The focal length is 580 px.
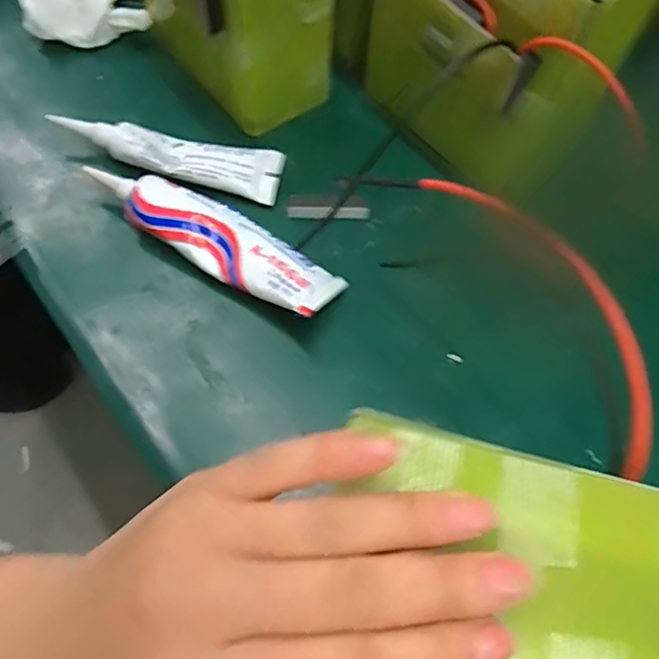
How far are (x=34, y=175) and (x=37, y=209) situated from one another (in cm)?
3.3

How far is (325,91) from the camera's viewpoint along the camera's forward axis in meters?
0.43

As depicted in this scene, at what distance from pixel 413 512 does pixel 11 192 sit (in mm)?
357

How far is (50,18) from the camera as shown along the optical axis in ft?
1.43

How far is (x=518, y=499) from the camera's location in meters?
0.16

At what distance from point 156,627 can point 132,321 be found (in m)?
0.23

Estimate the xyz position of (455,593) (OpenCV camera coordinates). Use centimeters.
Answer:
(3.0, 6.4, 13.9)

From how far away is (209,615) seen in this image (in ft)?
0.43

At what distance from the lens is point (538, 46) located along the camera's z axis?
11.55 inches

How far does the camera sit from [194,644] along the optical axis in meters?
0.13

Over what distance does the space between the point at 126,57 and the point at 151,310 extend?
24.0 centimetres

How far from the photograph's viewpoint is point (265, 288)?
12.83 inches

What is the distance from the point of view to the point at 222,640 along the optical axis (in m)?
0.13

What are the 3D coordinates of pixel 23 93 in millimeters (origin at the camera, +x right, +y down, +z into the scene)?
(-229, -176, 430)

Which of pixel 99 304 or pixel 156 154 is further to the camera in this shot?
pixel 156 154

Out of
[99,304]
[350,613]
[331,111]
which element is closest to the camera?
[350,613]

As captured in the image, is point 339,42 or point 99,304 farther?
point 339,42

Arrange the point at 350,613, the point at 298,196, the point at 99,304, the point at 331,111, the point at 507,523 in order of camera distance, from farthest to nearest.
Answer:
the point at 331,111 → the point at 298,196 → the point at 99,304 → the point at 507,523 → the point at 350,613

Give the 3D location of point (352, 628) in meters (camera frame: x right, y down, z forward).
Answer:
(0.005, 0.068, 0.131)

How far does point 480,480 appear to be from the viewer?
162 mm

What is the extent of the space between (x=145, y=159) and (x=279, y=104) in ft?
0.34

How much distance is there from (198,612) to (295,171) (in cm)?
31.2
